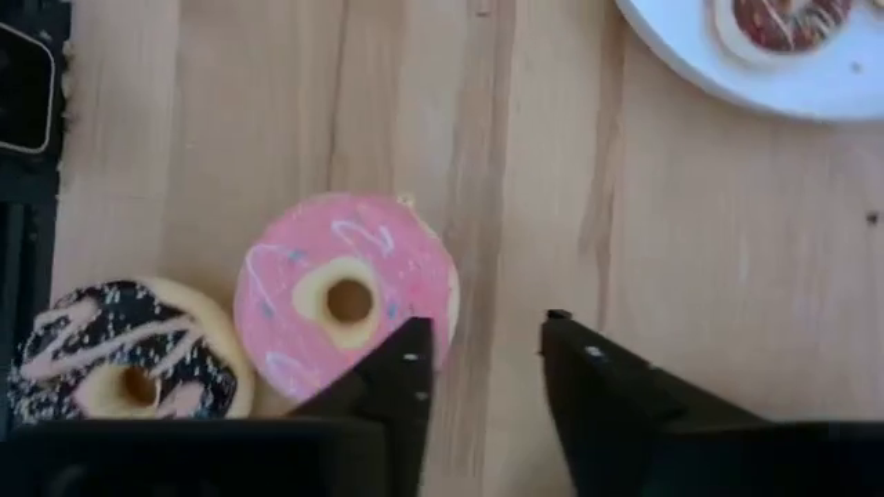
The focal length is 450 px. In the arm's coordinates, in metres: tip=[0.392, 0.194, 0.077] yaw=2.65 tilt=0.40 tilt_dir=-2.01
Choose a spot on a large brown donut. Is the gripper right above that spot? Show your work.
Large brown donut: pixel (120, 365)
Going straight down, the gripper lands at: (473, 300)
Offset right in the picture ~ -0.128 m
Offset up in the picture ~ -0.022 m
Picture right, in the arm's axes = (cos(yaw), sin(yaw)) = (cos(2.65), sin(2.65)) = (-0.882, 0.472)
Picture up, in the arm's axes = (-sin(yaw), cos(yaw)) = (-0.472, -0.882)
Move = offset right * picture right + offset up * picture up = -0.128 * (-0.882, 0.472) + (-0.022) * (-0.472, -0.882) = (0.123, -0.041) m
New position = tip + move = (0.392, 0.194) + (0.123, -0.041) = (0.515, 0.153) m
Length of the move = sqrt(0.123**2 + (-0.041)**2) = 0.130 m
Lined up (within 0.02 m)? 0.130 >= 0.02, so no
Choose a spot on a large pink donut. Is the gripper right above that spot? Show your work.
Large pink donut: pixel (346, 298)
Going straight down, the gripper lands at: (473, 300)
Offset right in the picture ~ -0.051 m
Offset up in the picture ~ 0.001 m
Picture right, in the arm's axes = (cos(yaw), sin(yaw)) = (cos(2.65), sin(2.65)) = (-0.882, 0.472)
Picture up, in the arm's axes = (-sin(yaw), cos(yaw)) = (-0.472, -0.882)
Move = offset right * picture right + offset up * picture up = -0.051 * (-0.882, 0.472) + 0.001 * (-0.472, -0.882) = (0.045, -0.025) m
New position = tip + move = (0.392, 0.194) + (0.045, -0.025) = (0.437, 0.169) m
Length of the move = sqrt(0.045**2 + (-0.025)**2) = 0.051 m
Lined up (within 0.02 m)? 0.051 >= 0.02, so no
